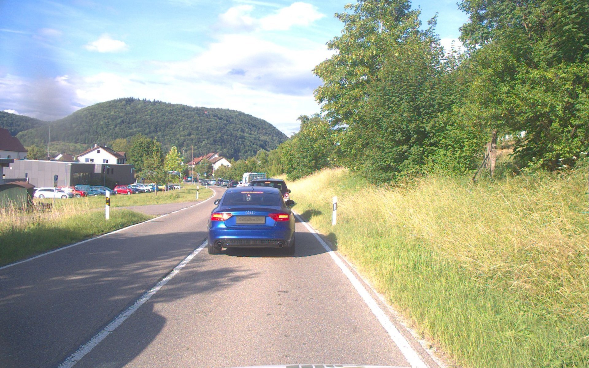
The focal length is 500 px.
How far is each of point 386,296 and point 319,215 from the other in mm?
13145

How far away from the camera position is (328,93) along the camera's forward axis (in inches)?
1170

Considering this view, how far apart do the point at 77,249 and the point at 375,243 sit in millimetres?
6440

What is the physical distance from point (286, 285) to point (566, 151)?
7.84 meters

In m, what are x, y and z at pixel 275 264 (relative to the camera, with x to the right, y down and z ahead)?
(-0.45, 1.50, 9.33)

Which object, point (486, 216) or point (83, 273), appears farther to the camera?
point (486, 216)

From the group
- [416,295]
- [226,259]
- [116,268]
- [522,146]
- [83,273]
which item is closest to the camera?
[416,295]

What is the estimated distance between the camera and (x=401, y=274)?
7.30 meters

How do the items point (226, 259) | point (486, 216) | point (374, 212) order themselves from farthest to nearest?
point (374, 212) → point (486, 216) → point (226, 259)

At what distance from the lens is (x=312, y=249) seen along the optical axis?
1125 centimetres

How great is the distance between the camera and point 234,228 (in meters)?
9.49

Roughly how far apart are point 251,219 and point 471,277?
4563 millimetres

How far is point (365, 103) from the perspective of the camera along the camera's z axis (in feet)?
96.2

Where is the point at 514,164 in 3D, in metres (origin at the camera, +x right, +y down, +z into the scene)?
(7.01, -0.51, 16.14)

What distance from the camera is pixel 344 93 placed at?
29593 millimetres

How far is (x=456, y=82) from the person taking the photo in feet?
72.2

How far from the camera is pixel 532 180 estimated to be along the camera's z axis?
481 inches

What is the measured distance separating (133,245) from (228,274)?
4086 millimetres

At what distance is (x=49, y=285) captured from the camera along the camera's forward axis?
23.4 feet

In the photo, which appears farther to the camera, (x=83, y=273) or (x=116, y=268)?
(x=116, y=268)

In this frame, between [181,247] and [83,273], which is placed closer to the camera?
[83,273]

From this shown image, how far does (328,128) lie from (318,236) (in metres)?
20.3

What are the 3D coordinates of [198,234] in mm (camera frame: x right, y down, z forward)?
(-2904, 1470, 14328)
